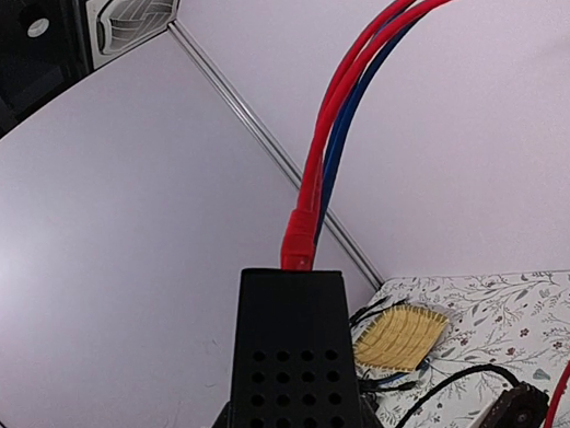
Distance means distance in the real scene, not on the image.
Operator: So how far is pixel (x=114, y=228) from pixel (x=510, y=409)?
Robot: Best guess: 83.5 centimeters.
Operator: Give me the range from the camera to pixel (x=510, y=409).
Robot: Close to 19.5 centimeters.
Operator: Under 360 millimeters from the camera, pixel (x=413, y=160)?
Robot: no
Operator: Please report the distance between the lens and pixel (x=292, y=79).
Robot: Its depth is about 76.3 centimeters.
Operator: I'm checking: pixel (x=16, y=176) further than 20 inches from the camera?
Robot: yes
